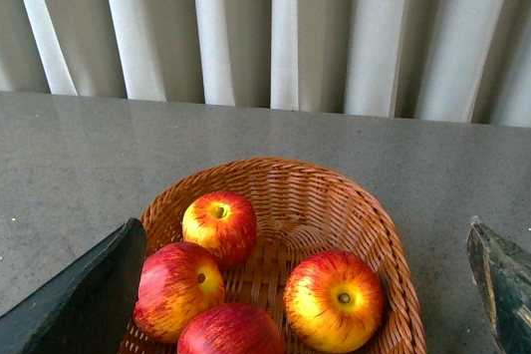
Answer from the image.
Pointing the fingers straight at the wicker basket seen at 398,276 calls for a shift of 9.2 centimeters right and 16.4 centimeters down.
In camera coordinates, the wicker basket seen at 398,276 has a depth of 30.0 centimeters.
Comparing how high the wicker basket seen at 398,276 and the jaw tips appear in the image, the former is lower.
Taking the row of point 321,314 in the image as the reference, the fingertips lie above it.
